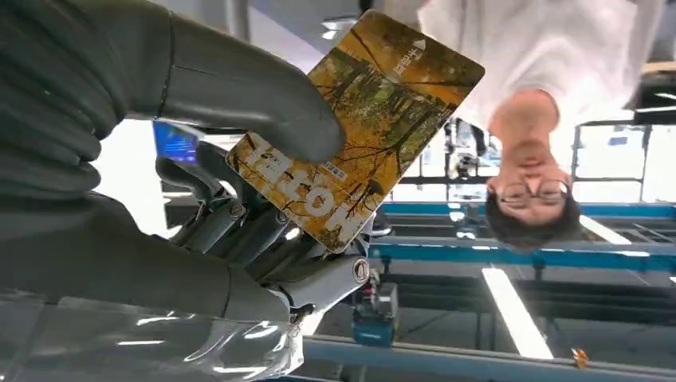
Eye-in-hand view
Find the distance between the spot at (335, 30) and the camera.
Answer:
Somewhere near 361.1 centimetres.
